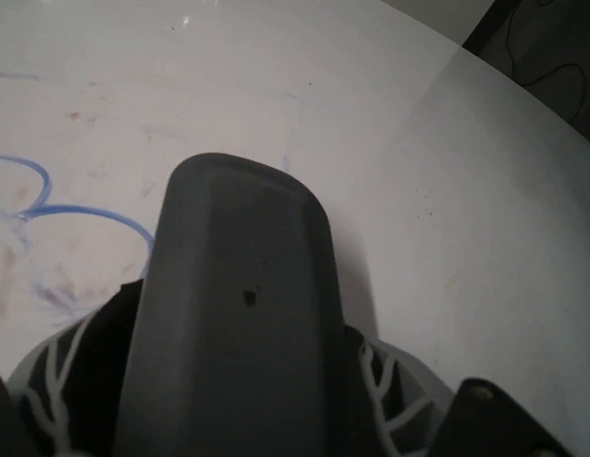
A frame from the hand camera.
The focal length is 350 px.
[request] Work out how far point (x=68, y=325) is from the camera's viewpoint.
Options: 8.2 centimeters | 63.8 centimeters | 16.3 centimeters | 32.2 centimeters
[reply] 8.2 centimeters
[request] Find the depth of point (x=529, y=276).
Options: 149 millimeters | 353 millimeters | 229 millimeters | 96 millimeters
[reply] 229 millimeters
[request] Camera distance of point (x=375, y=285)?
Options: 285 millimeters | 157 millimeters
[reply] 157 millimeters
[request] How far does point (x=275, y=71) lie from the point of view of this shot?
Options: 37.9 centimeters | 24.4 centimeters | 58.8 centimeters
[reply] 24.4 centimeters
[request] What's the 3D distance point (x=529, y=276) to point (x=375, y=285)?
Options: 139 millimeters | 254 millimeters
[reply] 139 millimeters
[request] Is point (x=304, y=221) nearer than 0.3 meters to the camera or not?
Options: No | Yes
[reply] Yes
